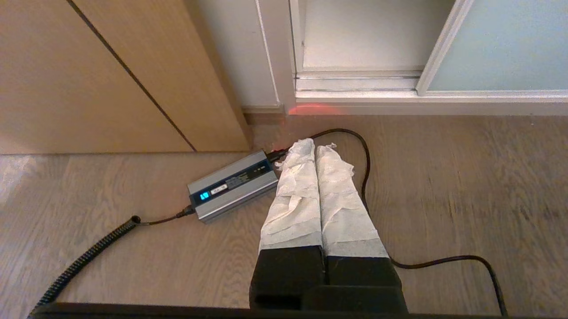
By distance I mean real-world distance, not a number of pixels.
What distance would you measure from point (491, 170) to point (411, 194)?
22.5 cm

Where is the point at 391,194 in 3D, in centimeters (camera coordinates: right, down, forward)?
(28.0, 8.4, 75.1)

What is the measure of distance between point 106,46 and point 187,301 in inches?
22.66

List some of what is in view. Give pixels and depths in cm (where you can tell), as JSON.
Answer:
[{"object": "smooth black cable", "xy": [368, 160]}, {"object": "wood floor", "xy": [443, 185], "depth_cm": 74.7}]

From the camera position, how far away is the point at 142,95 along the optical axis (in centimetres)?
59.8

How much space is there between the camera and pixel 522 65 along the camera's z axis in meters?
0.674

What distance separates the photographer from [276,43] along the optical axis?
63.0cm

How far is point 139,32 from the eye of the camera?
45.4 centimetres

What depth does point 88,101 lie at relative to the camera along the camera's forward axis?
2.044 feet

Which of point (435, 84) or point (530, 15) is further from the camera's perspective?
point (435, 84)

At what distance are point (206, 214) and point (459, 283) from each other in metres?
0.618

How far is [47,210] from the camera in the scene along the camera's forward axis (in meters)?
0.842

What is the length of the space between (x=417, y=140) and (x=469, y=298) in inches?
16.01

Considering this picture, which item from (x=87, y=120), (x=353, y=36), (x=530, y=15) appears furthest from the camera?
(x=353, y=36)

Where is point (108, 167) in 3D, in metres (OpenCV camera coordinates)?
(-0.542, 0.014, 0.879)

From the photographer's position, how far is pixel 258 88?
2.514 ft

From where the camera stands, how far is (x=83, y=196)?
2.783 ft
